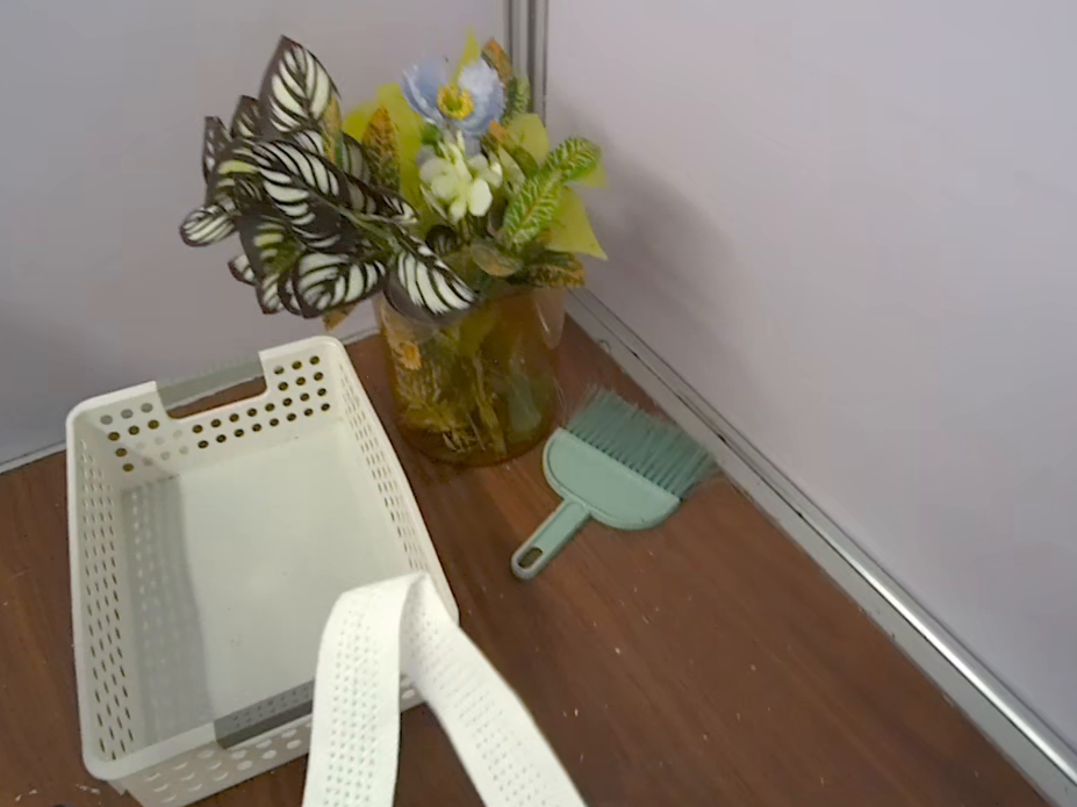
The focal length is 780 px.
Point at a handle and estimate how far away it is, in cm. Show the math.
Location: (568, 519)
Edges: (514, 573), (582, 505)
Size in pixels = sqrt((582 - 514)^2 + (573 - 505)^2) = 96 px
Actual size ≈ 7.6 cm
Depth = focal length * actual size / size in pixels = 780 * 7.6 / 96 = 61.8 cm
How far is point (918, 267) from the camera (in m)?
0.451
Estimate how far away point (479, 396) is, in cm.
62.0
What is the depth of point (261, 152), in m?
0.446
